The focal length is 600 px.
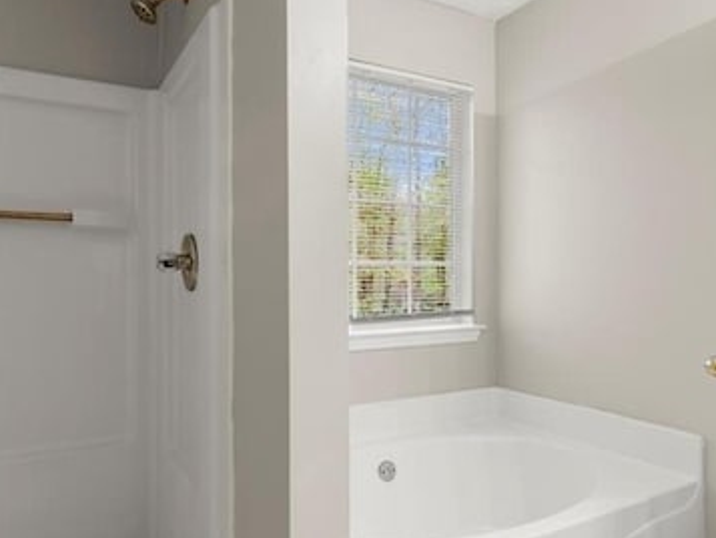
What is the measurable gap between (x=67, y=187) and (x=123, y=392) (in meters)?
0.71

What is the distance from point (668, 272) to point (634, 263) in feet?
0.47

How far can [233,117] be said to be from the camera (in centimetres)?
133

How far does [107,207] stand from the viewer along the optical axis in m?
2.05

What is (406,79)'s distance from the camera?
263 centimetres

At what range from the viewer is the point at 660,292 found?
2186 millimetres

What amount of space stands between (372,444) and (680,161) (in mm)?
1578

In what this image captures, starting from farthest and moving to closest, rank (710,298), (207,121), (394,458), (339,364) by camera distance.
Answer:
(394,458)
(710,298)
(207,121)
(339,364)

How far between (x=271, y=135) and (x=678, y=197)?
1644 mm

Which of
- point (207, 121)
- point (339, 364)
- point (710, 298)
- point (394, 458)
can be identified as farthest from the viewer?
point (394, 458)

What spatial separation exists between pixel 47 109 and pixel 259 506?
4.92 ft

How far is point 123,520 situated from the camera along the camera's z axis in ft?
6.63

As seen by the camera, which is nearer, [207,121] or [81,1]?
[207,121]

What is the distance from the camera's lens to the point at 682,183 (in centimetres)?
211

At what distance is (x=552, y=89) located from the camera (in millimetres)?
2619

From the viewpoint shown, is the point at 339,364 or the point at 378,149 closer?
the point at 339,364

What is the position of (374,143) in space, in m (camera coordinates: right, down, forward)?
(0.07, -0.54, 2.59)

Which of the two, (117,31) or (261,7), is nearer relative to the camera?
(261,7)

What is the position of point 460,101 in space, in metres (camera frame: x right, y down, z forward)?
(0.48, -0.79, 2.84)

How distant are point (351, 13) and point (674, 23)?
3.98 feet

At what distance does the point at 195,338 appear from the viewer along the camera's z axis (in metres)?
1.60

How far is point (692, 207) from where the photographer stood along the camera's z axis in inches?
82.0

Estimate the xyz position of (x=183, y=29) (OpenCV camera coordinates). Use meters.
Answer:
(-0.51, -0.70, 1.79)
